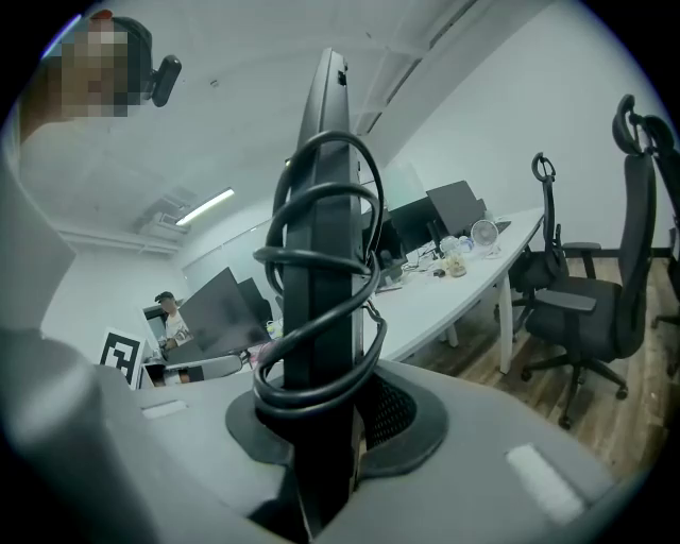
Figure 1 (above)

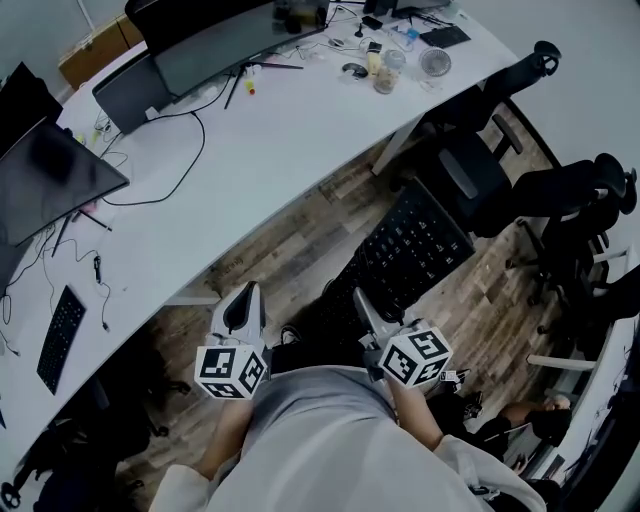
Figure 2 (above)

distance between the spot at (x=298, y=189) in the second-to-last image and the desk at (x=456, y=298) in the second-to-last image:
0.624 meters
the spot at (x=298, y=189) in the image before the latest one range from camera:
0.075 meters
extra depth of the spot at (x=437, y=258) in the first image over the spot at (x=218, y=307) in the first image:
0.319 meters
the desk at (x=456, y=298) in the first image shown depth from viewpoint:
0.501 meters
